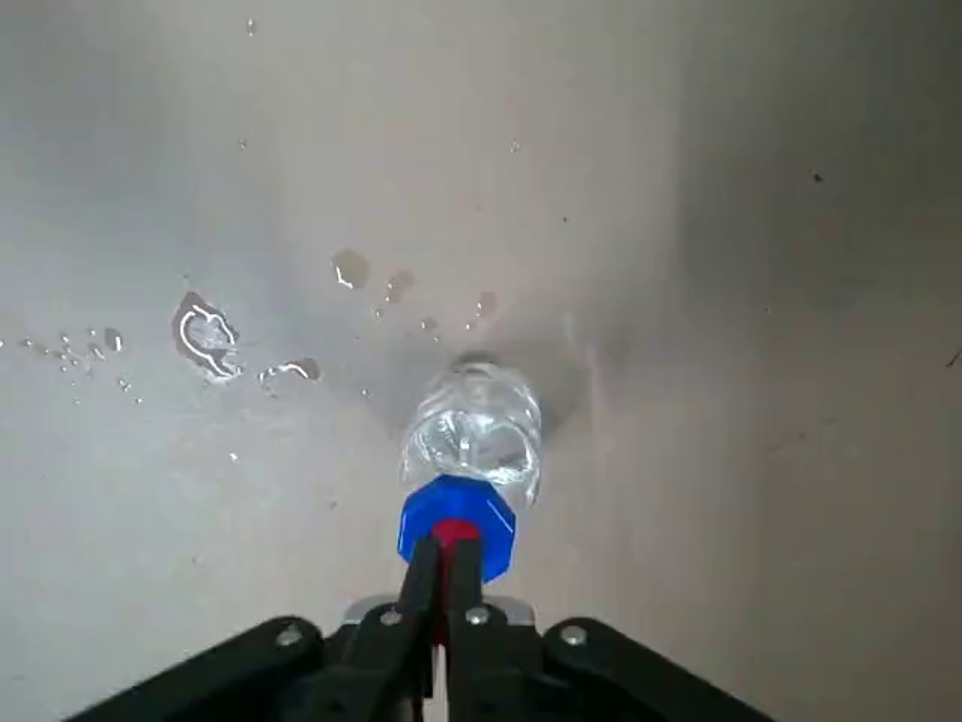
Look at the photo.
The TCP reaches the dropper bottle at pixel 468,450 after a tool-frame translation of 0 cm right, 2 cm up and 6 cm forward.
